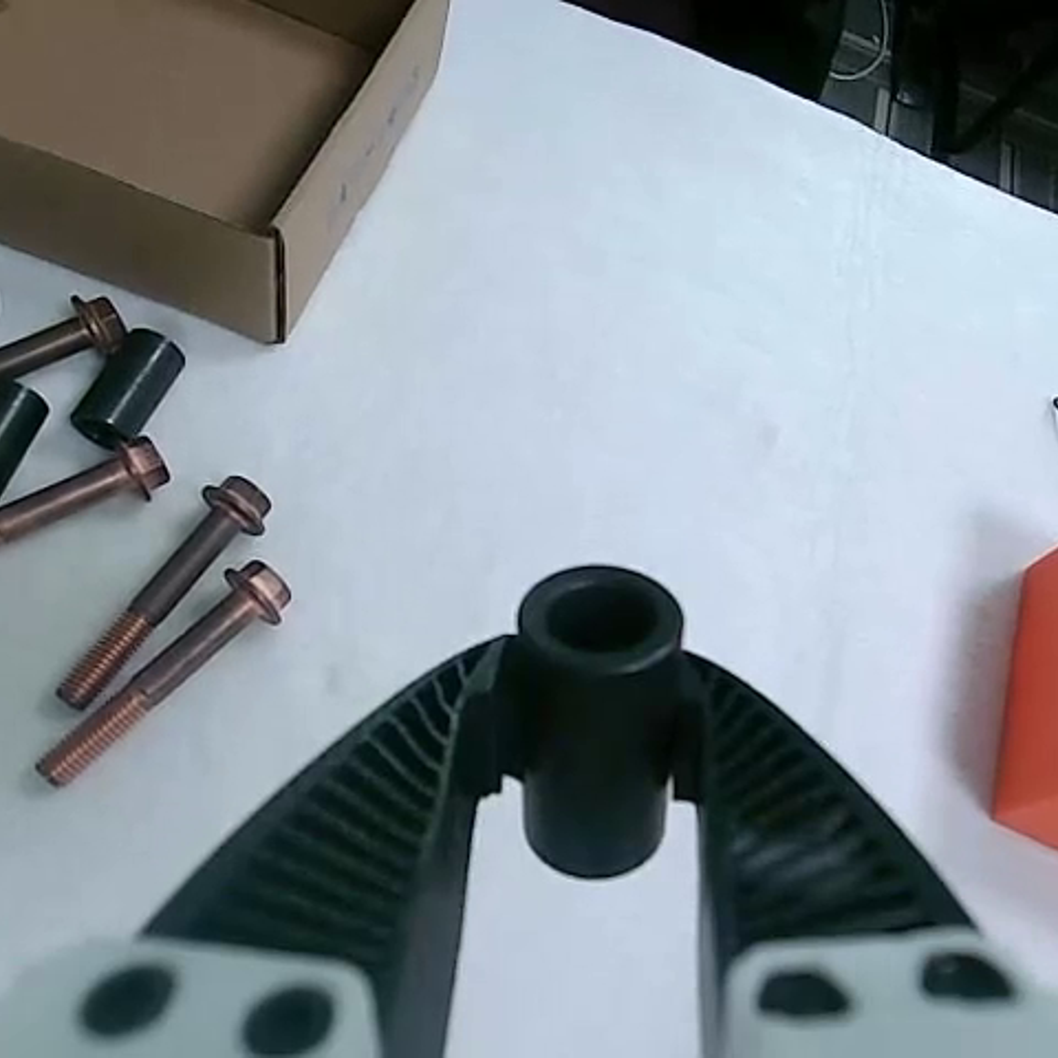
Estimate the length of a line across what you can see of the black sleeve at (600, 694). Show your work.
Physical span ≈ 4.4 cm
Edge pixels: (600, 567), (600, 878)
Span in the image = 878 - 567 = 311 px
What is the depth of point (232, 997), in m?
0.073
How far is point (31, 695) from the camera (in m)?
0.258
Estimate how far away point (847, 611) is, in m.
0.339
